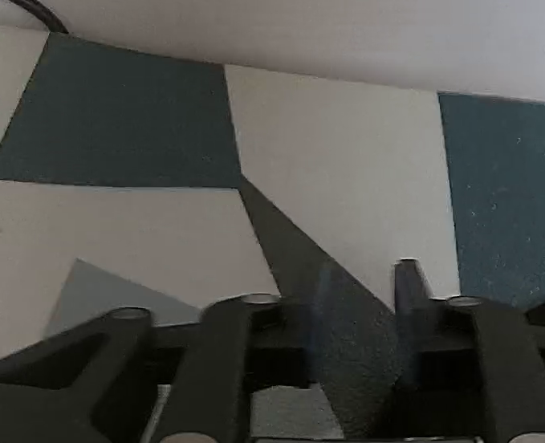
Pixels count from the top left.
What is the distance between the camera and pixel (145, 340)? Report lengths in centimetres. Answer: 9.6
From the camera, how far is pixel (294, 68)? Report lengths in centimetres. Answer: 26.6
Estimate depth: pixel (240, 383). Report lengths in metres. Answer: 0.080
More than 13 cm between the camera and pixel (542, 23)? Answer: yes
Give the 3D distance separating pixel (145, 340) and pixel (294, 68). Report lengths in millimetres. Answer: 195
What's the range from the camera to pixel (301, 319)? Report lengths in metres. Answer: 0.104
